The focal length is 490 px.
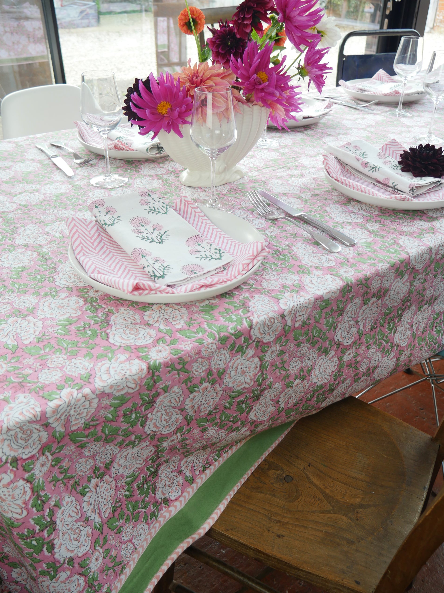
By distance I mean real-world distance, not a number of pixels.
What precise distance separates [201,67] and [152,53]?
259 cm

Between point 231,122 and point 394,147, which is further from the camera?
point 394,147

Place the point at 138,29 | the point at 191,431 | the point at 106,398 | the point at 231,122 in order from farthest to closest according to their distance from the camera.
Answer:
1. the point at 138,29
2. the point at 231,122
3. the point at 191,431
4. the point at 106,398

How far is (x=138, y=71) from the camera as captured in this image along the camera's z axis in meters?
3.23

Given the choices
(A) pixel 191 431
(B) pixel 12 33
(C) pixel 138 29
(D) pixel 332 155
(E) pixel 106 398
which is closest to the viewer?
(E) pixel 106 398

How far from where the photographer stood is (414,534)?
542 millimetres

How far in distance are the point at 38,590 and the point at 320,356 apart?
20.0 inches

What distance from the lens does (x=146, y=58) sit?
3.20 meters

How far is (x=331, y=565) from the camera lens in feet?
2.29

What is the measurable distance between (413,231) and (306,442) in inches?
17.0

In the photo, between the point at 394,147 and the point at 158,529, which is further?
the point at 394,147

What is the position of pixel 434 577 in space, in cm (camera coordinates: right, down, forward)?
(52, 69, 120)

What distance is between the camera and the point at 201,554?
2.64 feet

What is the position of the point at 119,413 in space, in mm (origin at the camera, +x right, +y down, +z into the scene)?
(-123, 141, 581)

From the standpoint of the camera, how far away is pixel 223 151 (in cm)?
89

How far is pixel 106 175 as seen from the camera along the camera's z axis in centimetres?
108

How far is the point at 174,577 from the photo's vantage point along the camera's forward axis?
1180mm

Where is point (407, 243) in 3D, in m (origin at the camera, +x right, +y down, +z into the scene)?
(0.32, -0.09, 0.85)

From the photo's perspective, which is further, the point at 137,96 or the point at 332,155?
the point at 332,155

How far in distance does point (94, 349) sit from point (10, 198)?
0.55m

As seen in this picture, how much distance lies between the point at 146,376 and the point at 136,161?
771mm

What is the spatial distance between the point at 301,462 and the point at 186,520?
0.75ft

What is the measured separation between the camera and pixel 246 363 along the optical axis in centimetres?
68
